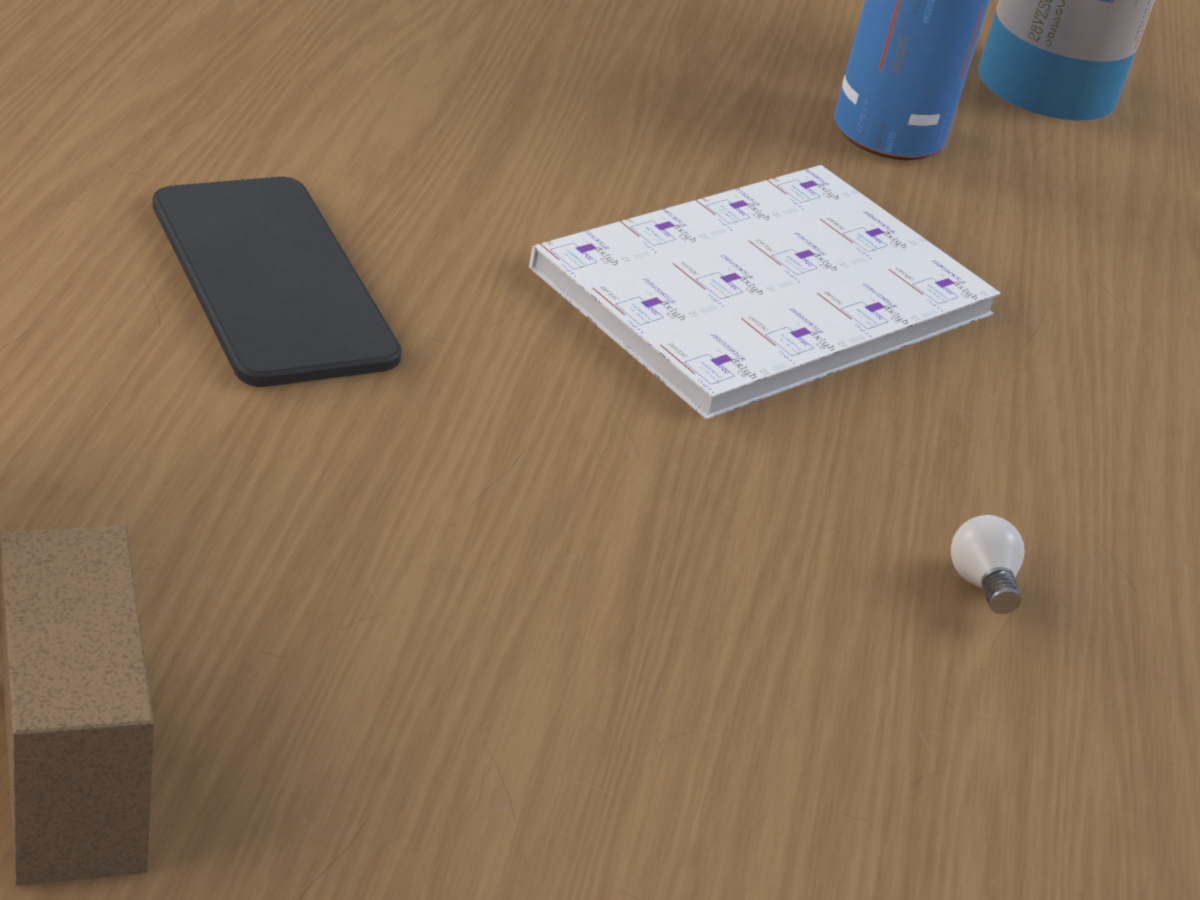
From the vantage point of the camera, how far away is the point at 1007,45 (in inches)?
47.28

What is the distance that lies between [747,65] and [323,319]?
0.400 metres

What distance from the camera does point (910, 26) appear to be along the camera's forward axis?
3.535 feet

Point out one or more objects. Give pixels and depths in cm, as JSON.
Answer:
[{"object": "phone", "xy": [274, 282], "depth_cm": 91.6}, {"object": "box", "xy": [75, 705], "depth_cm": 60.9}]

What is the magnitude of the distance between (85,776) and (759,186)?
0.553m

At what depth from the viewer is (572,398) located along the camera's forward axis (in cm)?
89.8

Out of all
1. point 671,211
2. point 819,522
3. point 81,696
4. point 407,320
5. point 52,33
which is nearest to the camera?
point 81,696

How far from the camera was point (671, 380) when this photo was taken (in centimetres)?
91.8

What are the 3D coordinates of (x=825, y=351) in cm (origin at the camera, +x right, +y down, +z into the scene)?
(10.6, -4.6, 93.8)

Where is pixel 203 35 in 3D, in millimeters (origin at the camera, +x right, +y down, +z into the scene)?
(-220, -230, 1108)

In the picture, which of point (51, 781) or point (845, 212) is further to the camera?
point (845, 212)

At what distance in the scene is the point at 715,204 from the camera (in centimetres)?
102.9

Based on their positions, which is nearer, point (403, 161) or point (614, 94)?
point (403, 161)

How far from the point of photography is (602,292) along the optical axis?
37.25 inches

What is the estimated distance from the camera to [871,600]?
2.698ft

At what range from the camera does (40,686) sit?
613mm

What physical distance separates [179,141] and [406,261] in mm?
147

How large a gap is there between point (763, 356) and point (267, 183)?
0.261 metres
